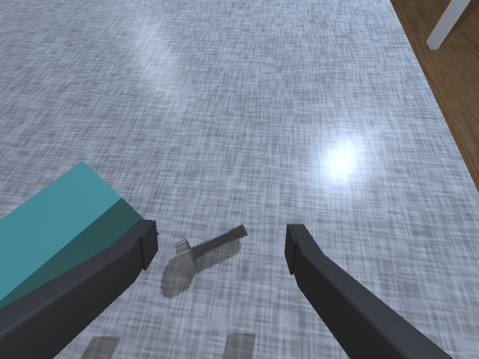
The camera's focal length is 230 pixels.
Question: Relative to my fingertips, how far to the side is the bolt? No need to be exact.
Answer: Left: 0.02 m.

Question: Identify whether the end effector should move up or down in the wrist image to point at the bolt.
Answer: Down.

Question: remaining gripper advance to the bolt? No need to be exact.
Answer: 0.03 m.

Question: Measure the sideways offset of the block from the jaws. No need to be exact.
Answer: Left: 0.09 m.

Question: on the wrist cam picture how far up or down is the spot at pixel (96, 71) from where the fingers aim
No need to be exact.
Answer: Up: 0.12 m.

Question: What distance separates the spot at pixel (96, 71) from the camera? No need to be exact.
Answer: 0.32 m.

